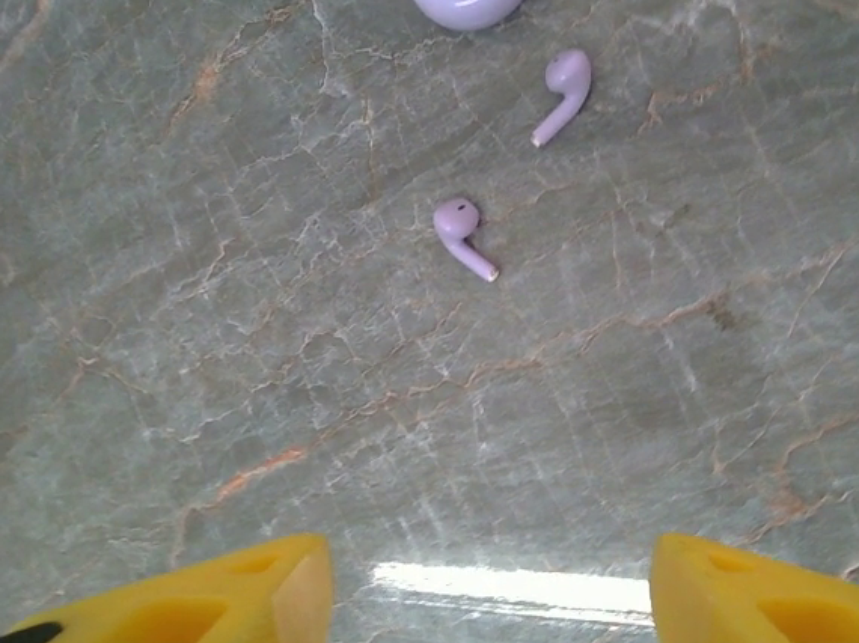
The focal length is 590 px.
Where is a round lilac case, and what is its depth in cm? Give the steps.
Location: (460, 5)
Edge pixels: (419, 6), (517, 6)
Size in pixels = 517 − 419 = 98 px
Actual size ≈ 3.4 cm
Depth = focal length × actual size ÷ size in pixels = 590 × 3.4 ÷ 98 = 20.5 cm
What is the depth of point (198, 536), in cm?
27.2
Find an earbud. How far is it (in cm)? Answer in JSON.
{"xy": [570, 71], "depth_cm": 19.4}
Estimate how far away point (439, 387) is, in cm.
22.7
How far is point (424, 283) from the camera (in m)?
0.228
